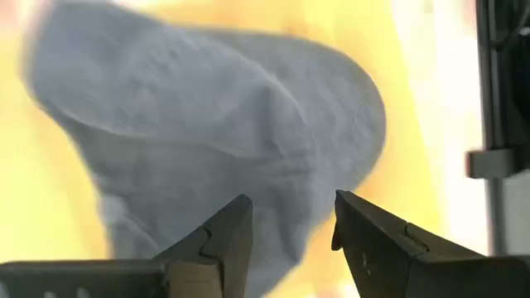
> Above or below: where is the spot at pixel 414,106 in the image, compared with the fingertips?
above
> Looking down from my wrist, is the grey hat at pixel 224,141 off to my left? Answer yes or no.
yes
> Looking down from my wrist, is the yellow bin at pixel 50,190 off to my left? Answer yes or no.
yes
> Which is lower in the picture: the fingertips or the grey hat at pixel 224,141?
the fingertips
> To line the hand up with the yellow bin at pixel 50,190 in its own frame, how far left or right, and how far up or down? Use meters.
left 0.17; down 0.04
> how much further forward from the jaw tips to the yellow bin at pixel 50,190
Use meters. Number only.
0.08
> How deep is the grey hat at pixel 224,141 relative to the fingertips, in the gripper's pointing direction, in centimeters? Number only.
9
